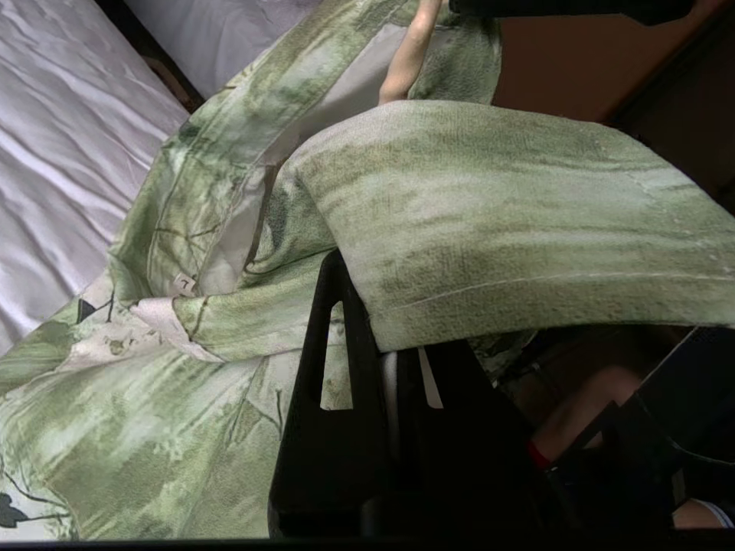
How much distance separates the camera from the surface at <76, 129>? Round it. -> about 0.59 m
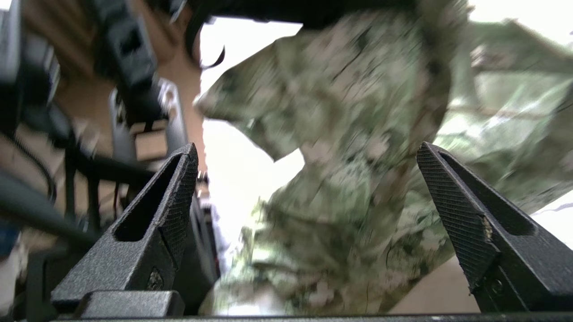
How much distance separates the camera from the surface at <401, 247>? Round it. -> about 0.49 m
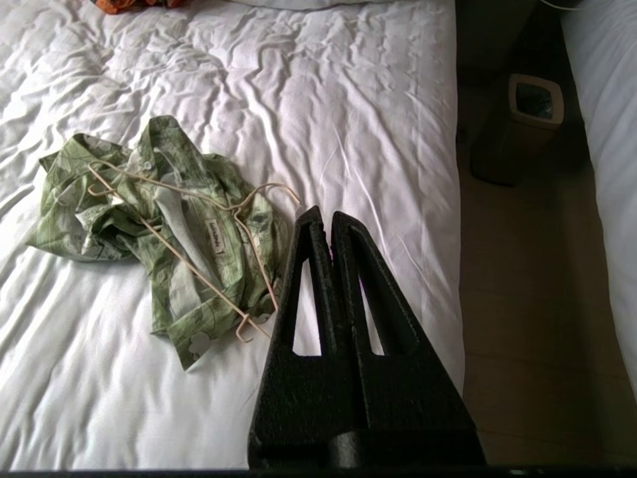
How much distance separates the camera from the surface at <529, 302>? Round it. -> about 1.39 m
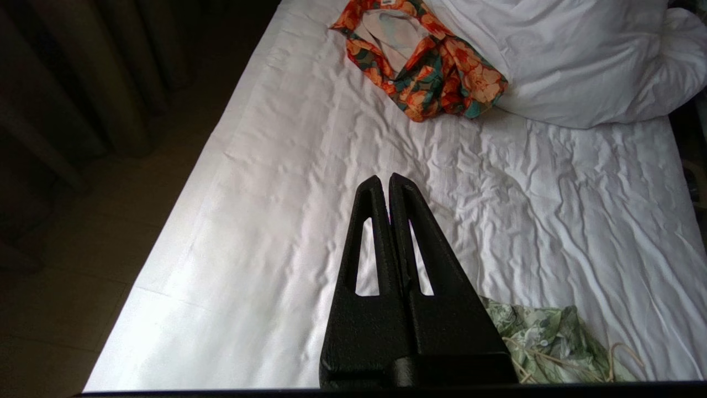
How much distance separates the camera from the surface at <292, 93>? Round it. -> about 0.82 m
